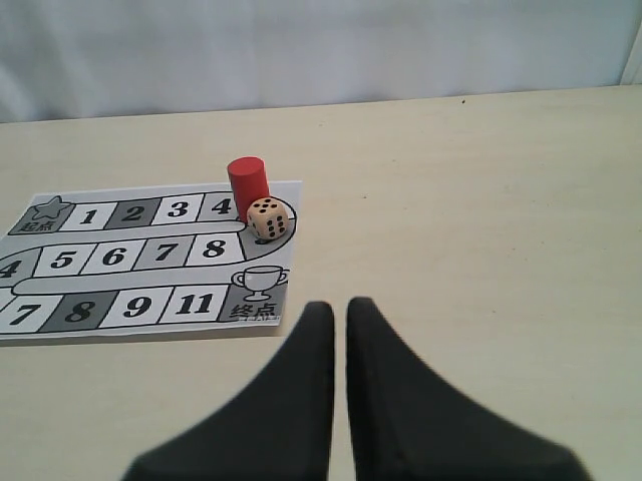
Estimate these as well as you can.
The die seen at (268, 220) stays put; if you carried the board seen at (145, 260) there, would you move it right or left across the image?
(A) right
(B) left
A
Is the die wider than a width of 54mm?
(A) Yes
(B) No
B
